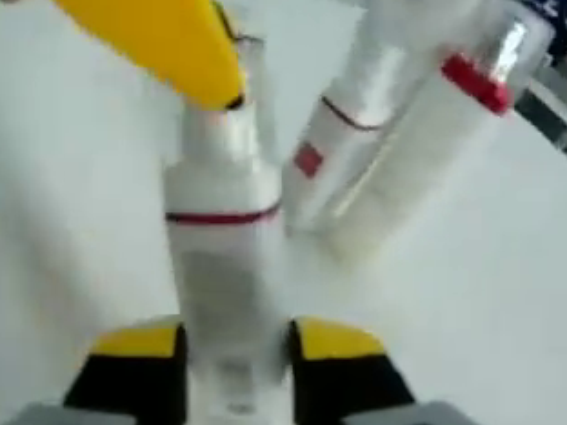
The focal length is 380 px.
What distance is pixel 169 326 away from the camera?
10.5 centimetres

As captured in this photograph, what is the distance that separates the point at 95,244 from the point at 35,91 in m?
0.14

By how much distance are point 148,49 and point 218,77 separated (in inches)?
0.55

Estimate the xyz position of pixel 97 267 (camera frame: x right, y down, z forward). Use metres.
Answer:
(-0.083, 0.028, 0.156)

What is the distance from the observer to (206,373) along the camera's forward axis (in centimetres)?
11.3

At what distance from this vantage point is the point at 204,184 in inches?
3.26

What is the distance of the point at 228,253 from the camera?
0.298 feet

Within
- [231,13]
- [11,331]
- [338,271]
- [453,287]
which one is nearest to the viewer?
[11,331]

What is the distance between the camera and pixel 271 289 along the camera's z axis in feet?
0.33

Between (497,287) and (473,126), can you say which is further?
(497,287)

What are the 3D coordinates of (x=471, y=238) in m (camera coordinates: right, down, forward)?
(0.162, 0.028, 0.299)

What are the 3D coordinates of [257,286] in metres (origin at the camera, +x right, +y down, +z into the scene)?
(-0.006, 0.019, 0.096)

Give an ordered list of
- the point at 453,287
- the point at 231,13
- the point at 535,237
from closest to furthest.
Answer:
the point at 453,287 < the point at 535,237 < the point at 231,13

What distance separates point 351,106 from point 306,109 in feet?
0.60

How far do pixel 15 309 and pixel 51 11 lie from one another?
323mm

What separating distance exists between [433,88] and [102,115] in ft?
0.66

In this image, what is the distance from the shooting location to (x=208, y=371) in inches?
4.44

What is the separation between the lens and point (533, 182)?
48.3 centimetres

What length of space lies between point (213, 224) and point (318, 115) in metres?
0.11

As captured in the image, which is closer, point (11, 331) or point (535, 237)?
point (11, 331)

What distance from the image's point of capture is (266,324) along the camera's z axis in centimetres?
10.5

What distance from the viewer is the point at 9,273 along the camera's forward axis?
0.435 ft

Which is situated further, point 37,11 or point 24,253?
point 37,11
